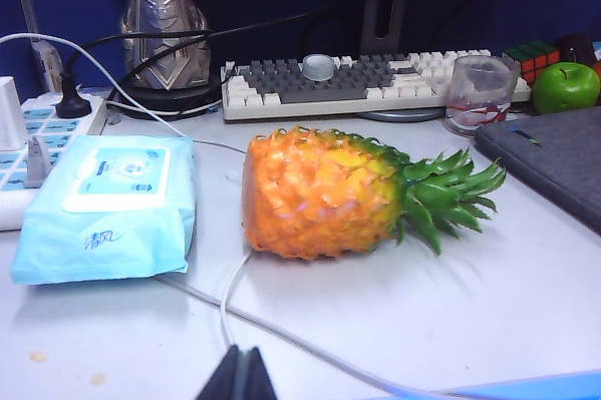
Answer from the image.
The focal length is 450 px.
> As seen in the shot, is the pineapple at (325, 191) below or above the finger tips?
The pineapple at (325, 191) appears above the finger tips in the shot.
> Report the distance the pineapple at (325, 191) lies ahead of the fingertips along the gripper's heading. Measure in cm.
Measured along the approach axis, the fingertips are short of the pineapple at (325, 191) by 20.8 cm.
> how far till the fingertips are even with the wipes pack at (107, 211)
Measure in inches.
In the gripper's forward direction, the gap from the tips to the wipes pack at (107, 211) measures 8.4 in.
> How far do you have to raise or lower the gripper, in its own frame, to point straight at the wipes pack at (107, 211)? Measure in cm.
In the gripper's own frame, the vertical correction needed to align with the wipes pack at (107, 211) is 11.0 cm down.
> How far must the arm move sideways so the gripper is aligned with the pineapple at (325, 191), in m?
To line the gripper up with the pineapple at (325, 191), it needs to move 0.033 m to the right.
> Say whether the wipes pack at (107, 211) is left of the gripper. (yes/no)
Yes.
